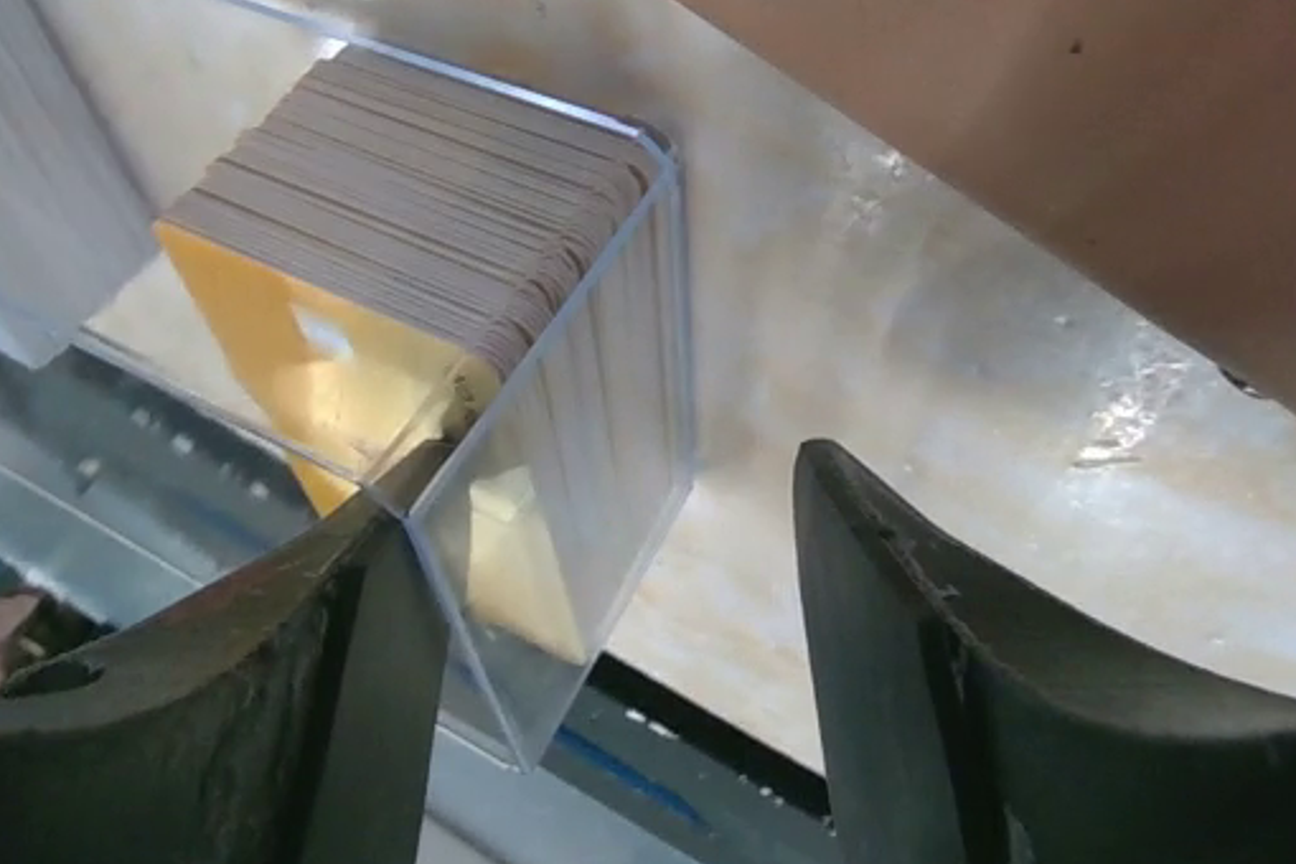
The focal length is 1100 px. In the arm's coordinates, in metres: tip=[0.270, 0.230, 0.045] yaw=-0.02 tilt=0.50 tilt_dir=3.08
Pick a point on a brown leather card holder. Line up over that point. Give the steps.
Brown leather card holder: at (1106, 21)
Spot straight below the gripper: (732, 303)
Error right in the picture ≈ 0.038 m
Error up in the picture ≈ 0.076 m
Picture right, in the arm's axes = (cos(yaw), sin(yaw)) = (cos(-0.02), sin(-0.02)) = (1.000, -0.020)
Picture up, in the arm's axes = (-sin(yaw), cos(yaw)) = (0.020, 1.000)
Move = error right × picture right + error up × picture up = 0.038 × (1.000, -0.020) + 0.076 × (0.020, 1.000) = (0.040, 0.075) m
Target = tip + move = (0.270, 0.230) + (0.040, 0.075) = (0.310, 0.305) m
Distance to move = √(0.040² + 0.075²) = 0.085 m
Lined up before the move (within 0.02 m)? 0.085 ≥ 0.02, so no
